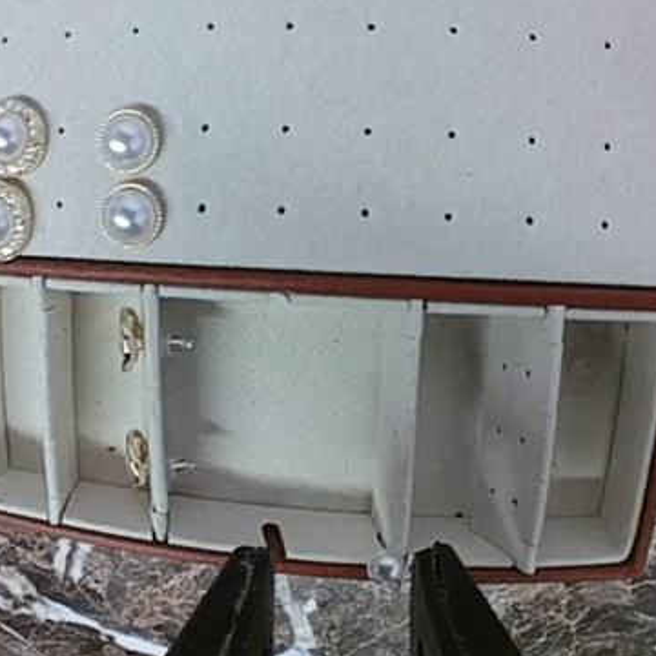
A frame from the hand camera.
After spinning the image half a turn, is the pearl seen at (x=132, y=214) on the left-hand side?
no
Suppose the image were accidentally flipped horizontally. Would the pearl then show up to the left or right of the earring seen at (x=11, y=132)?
left
